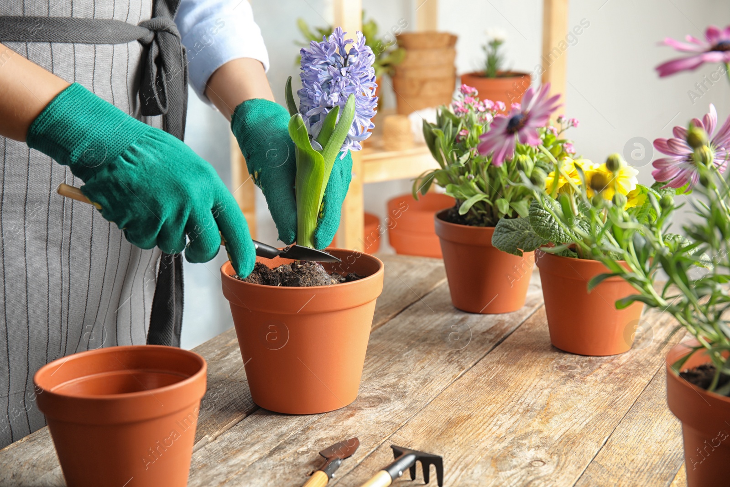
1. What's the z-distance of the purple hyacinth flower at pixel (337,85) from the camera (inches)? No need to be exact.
~29 inches.
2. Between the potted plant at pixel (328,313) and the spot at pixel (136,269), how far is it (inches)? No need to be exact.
~13 inches.
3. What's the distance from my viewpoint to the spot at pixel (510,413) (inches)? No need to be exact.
~29 inches.
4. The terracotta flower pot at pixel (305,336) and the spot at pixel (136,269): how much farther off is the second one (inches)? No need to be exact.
~9 inches.
